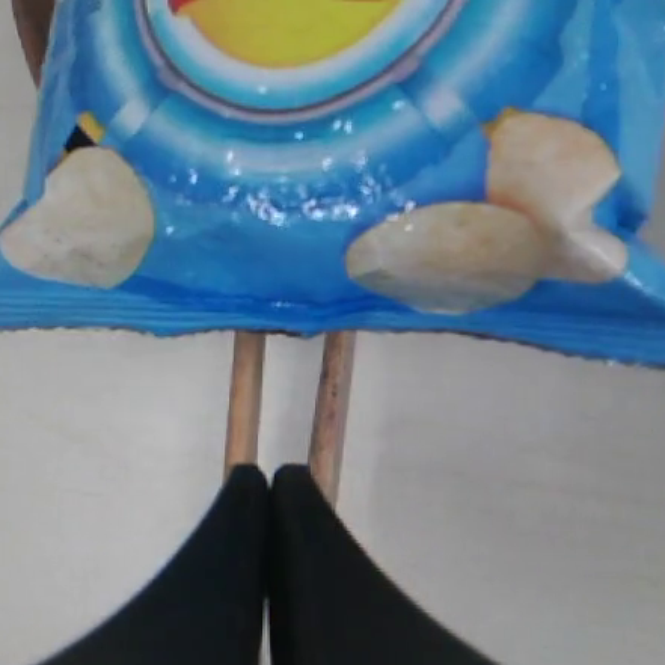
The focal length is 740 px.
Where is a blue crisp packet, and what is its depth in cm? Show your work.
Pixel: (305, 166)
Edge pixels: (32, 150), (653, 183)
Size in the image = √((653 - 32)² + (183 - 150)²) = 622 px
Actual size ≈ 10.2 cm
Distance = focal length × actual size / size in the image = 740 × 10.2 / 622 = 12.1 cm
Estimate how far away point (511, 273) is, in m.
0.110
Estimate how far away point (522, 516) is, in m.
0.154
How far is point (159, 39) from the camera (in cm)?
12.0
